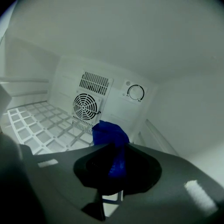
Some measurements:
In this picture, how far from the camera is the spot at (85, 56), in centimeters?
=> About 14.4 cm from the camera.
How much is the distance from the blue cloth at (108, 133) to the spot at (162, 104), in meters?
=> Just about 0.121 m.
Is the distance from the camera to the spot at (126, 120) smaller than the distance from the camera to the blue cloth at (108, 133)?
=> No.
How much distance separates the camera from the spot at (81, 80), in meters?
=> 0.183 m.
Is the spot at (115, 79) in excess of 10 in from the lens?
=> No.
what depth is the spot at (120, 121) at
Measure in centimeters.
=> Roughly 19.2 cm from the viewpoint.
